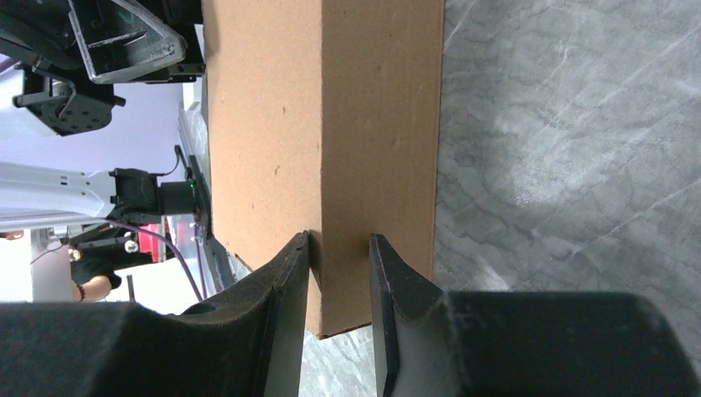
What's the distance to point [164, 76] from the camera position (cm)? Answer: 30.1 centimeters.
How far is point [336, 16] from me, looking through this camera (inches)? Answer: 5.0 inches.
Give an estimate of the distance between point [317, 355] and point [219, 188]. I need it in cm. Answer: 15.5 centimeters.
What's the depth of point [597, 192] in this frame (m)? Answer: 0.111 meters.
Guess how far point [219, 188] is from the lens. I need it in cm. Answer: 26.0 centimeters.
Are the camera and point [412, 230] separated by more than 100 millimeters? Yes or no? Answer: Yes.
